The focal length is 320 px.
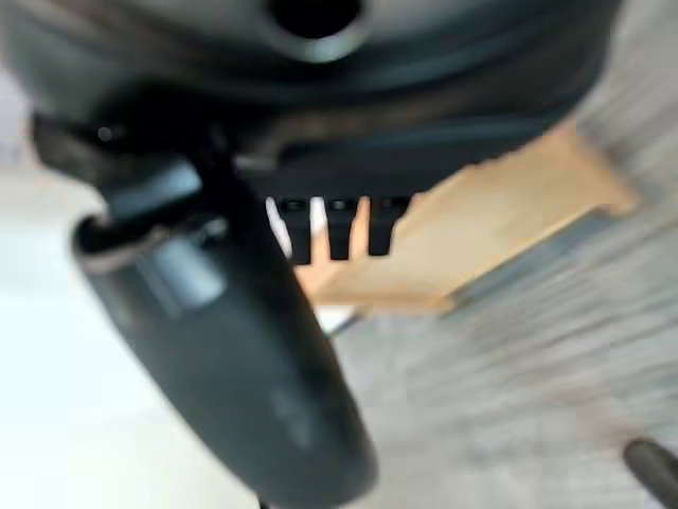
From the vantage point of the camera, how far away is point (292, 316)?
76mm

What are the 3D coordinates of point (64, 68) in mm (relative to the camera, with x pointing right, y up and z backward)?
(-43, 31, -49)

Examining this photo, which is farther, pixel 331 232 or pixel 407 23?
pixel 331 232

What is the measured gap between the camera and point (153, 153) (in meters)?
0.060

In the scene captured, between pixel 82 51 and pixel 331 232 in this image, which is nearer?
pixel 82 51

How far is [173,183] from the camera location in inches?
2.38

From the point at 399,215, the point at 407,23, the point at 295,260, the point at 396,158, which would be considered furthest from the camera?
the point at 295,260

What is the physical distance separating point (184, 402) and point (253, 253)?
3.9 centimetres

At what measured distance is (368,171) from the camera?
0.072 m

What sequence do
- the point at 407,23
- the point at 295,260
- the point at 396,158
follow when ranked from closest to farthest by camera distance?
1. the point at 407,23
2. the point at 396,158
3. the point at 295,260

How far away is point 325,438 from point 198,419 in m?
0.032

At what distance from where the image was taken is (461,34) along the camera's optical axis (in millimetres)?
46

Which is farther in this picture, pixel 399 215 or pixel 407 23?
pixel 399 215

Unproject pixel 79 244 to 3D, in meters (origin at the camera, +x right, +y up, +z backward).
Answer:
(-0.049, 0.004, -0.061)

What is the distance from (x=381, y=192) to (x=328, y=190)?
0.014 m

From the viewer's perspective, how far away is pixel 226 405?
75 mm

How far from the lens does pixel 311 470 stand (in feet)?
0.287

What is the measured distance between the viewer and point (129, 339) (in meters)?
0.065

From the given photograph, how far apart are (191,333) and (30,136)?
5.7 cm

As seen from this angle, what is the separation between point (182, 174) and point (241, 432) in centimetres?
6.1

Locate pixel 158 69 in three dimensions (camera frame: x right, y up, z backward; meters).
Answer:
(-0.028, 0.031, -0.049)

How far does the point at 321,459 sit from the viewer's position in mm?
86
